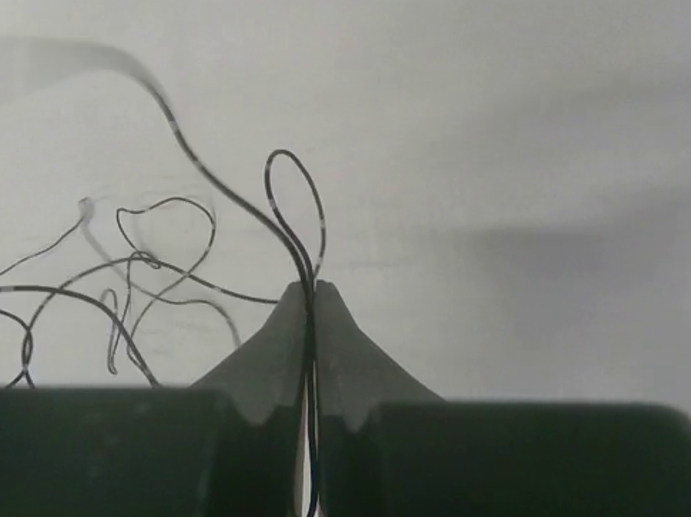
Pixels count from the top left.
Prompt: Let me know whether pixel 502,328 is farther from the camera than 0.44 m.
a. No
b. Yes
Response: a.

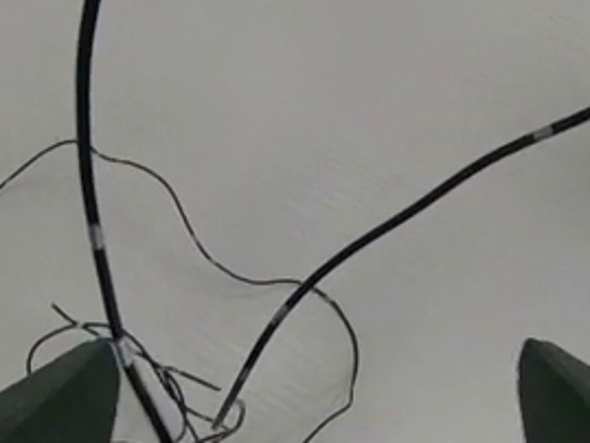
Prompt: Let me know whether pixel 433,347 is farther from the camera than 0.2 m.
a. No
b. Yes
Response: b.

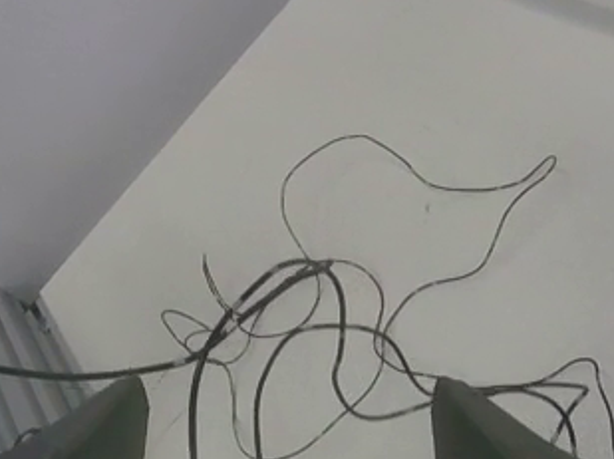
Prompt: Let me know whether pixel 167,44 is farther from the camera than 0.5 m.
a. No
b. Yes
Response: b.

